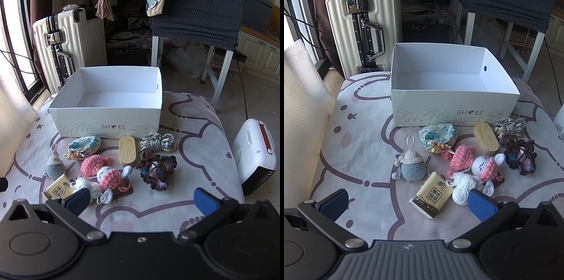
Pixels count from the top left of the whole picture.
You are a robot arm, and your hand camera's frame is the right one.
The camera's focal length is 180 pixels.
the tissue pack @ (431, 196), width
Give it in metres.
0.074
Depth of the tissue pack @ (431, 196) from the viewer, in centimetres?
31.5
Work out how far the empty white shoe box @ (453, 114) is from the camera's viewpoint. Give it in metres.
0.411
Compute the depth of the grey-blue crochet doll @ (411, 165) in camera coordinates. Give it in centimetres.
33.9
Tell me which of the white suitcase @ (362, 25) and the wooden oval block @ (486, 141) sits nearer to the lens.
wooden oval block
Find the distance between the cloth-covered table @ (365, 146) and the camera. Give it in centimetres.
42.6
